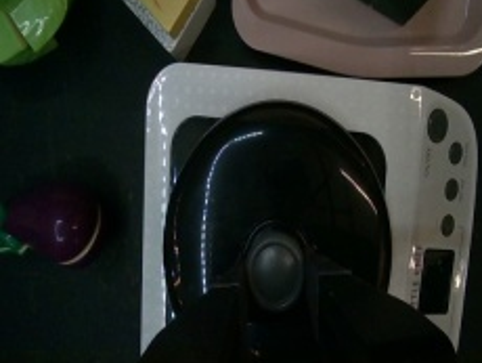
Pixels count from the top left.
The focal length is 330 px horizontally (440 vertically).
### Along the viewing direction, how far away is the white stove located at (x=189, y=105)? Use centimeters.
Approximately 17.0cm.

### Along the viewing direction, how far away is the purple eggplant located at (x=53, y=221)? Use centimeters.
Approximately 17.4cm.

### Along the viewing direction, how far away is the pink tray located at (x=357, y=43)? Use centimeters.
Approximately 19.0cm.

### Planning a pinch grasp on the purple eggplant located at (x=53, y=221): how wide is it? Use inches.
Around 1.8in across.

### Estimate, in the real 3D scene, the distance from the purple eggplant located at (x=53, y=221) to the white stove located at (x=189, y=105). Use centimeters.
Best guess: 8.7cm.

